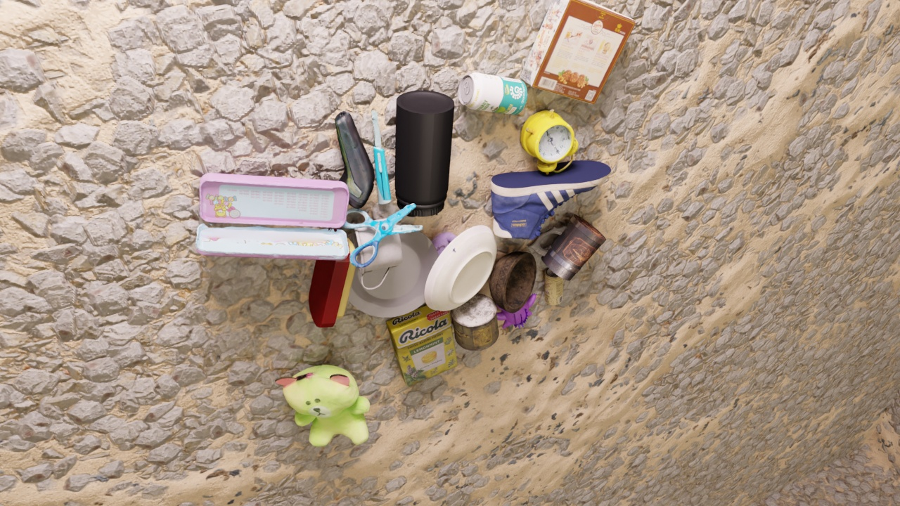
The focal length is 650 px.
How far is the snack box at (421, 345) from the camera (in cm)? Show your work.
Opposite edges: (414, 310), (437, 375)
Real span across the line of sight ≈ 13.6 cm
Span in the image = √((437 - 414)² + (375 - 310)²) = 69 px
Depth = focal length · real span / span in the image = 650 · 13.6 / 69 = 128.1 cm
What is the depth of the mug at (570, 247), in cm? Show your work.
Opposite edges: (591, 224), (551, 272)
Real span across the line of sight ≈ 12.3 cm
Span in the image = √((591 - 551)² + (272 - 224)²) = 62 px
Depth = focal length · real span / span in the image = 650 · 12.3 / 62 = 129.0 cm
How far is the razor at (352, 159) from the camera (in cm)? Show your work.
Opposite edges: (347, 111), (355, 208)
Real span across the line of sight ≈ 14.7 cm
Span in the image = √((355 - 347)² + (208 - 111)²) = 97 px
Depth = focal length · real span / span in the image = 650 · 14.7 / 97 = 98.5 cm
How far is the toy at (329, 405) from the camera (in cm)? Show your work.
Opposite edges: (287, 402), (369, 402)
Real span across the line of sight ≈ 15.7 cm
Span in the image = 369 - 287 = 82 px
Depth = focal length · real span / span in the image = 650 · 15.7 / 82 = 124.5 cm
